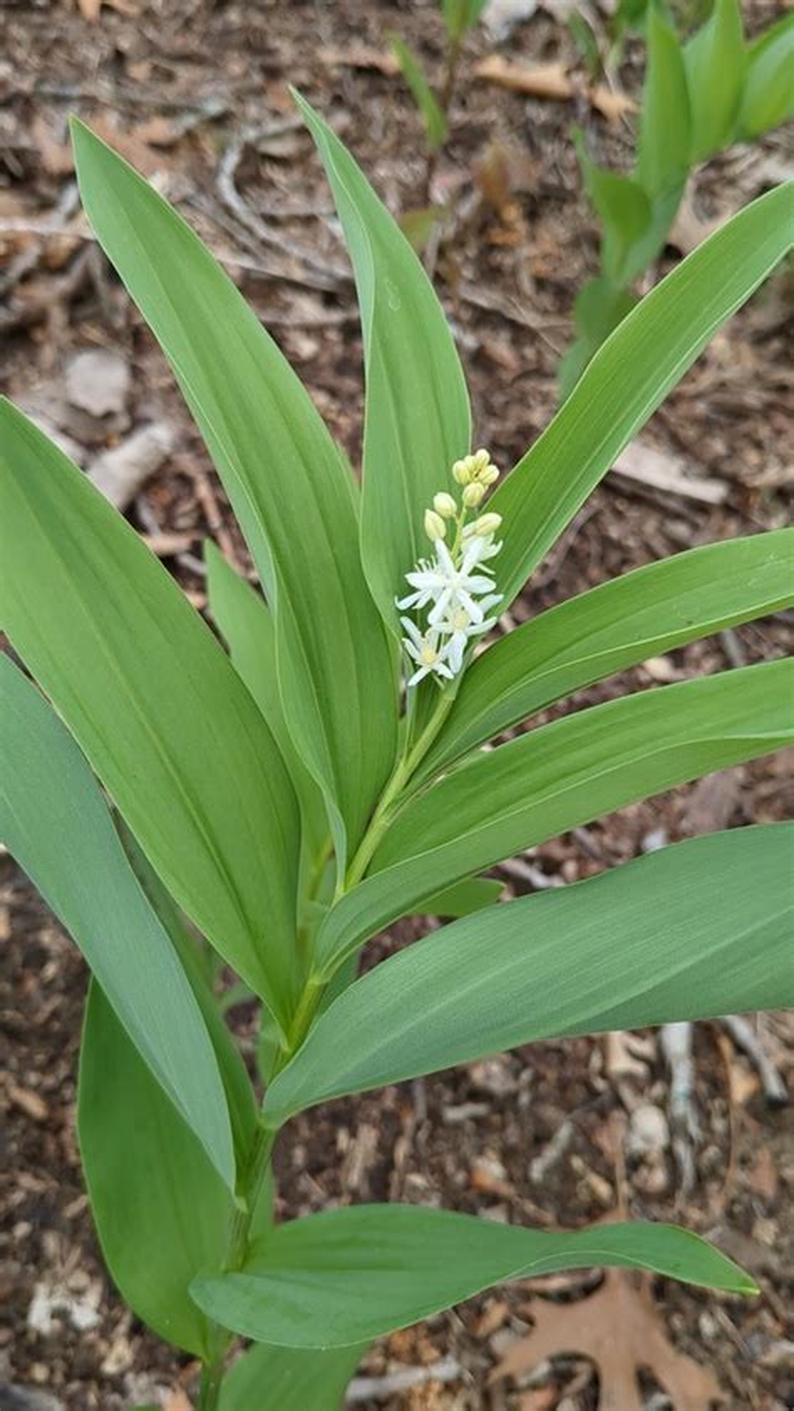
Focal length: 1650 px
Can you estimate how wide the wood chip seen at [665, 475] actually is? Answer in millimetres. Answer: 11
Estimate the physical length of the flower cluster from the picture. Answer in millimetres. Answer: 31
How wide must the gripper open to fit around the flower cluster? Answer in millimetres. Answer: 13
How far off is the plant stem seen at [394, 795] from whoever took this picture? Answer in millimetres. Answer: 236
